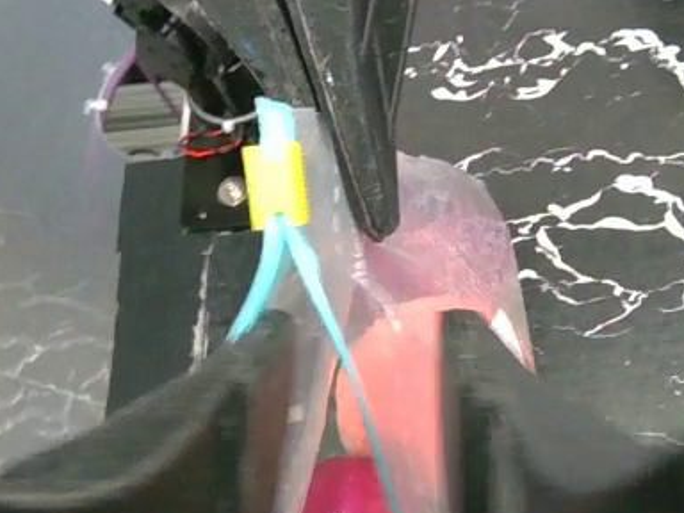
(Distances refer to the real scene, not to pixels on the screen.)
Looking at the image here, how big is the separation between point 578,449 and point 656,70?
45.3cm

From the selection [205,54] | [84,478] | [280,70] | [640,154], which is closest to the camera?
[84,478]

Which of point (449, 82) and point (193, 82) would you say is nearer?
point (193, 82)

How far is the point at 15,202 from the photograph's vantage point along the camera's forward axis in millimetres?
528

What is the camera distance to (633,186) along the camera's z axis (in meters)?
0.444

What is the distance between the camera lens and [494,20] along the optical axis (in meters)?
0.509

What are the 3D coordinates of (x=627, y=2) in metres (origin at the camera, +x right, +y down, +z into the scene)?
(0.190, -0.169, 0.494)

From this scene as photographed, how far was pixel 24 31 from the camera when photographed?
1.925 ft

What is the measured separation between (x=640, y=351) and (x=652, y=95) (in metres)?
0.166

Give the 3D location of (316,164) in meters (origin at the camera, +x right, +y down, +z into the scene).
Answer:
(-0.005, -0.019, 0.159)

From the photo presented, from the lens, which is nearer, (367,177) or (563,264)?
(367,177)

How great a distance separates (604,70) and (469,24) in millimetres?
97

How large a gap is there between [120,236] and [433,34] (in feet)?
0.799

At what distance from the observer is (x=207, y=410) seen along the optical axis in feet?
0.306

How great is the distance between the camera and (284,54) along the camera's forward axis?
0.500 feet

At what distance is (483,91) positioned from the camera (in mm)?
490

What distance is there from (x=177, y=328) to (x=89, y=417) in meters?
0.069

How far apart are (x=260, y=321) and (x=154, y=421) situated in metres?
0.044

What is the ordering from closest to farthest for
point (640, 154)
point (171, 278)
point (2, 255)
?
point (640, 154) < point (171, 278) < point (2, 255)

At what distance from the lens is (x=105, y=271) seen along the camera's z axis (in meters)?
0.493

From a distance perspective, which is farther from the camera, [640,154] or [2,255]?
[2,255]

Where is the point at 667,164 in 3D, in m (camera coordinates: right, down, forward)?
(0.194, -0.055, 0.445)

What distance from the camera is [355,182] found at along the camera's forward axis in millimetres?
162
